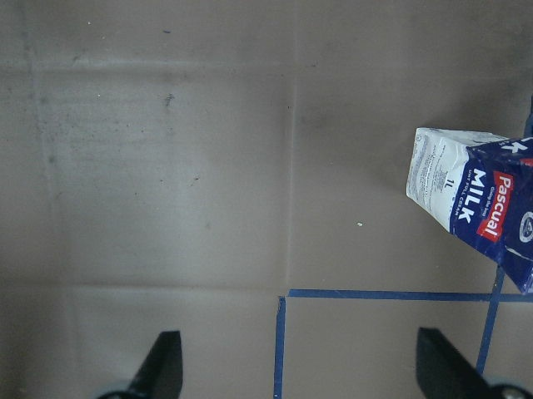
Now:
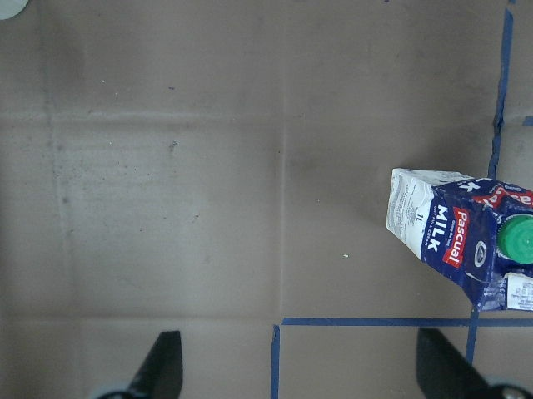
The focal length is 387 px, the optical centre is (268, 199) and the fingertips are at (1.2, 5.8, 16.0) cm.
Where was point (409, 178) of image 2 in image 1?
[437, 138]
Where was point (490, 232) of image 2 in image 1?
out of view
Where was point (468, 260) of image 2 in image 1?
[510, 234]
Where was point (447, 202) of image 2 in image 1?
[486, 165]
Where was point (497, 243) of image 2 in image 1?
out of view
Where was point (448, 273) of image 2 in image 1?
[483, 247]
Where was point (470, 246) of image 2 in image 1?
[514, 217]
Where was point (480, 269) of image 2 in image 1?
[528, 245]
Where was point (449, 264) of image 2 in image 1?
[484, 237]
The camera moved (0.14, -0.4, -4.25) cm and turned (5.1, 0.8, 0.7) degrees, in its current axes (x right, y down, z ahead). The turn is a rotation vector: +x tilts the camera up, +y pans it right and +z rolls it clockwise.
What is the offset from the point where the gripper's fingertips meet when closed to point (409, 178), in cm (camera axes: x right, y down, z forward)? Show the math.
In image 1: (437, 138)
Lens distortion: small
With the camera's turn undone = (437, 138) rotated by (-5.1, -0.8, -0.7) degrees = (428, 171)
Disparity in x = 428 - 409 = 19 px
Pixels from centre = 428 - 268 = 160 px
Depth = (focal length * move right - pixels from centre * move ahead) / disparity = (387 * 0.14 - 160 * (-4.25)) / 19 = (54.18 - (-680)) / 19 = 734.18 / 19 = 38.6 cm
Right of the camera = (x - centre x) * depth / focal length = (409 - 268) * 38.6 / 387 = 14.1 cm
Down from the camera = (y - centre y) * depth / focal length = (178 - 199) * 38.6 / 387 = -2.1 cm
Offset = (right, down, depth) - fingertips = (14.1, -2.1, 38.6) - (1.2, 5.8, 16.0) = (12.9, -7.9, 22.6) cm
Between the fingers? no
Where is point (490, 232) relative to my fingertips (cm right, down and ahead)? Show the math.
In image 1: out of view, so can't triangulate
Estimated depth ~ 25.3 cm
Right of the camera = (x - centre x) * depth / focal length = (490 - 268) * 25.3 / 387 = 14.5 cm
Down from the camera = (y - centre y) * depth / focal length = (232 - 199) * 25.3 / 387 = 2.2 cm
Offset = (right, down, depth) - fingertips = (14.5, 2.2, 25.3) - (1.2, 5.8, 16.0) = (13.3, -3.6, 9.3) cm
Between the fingers? no
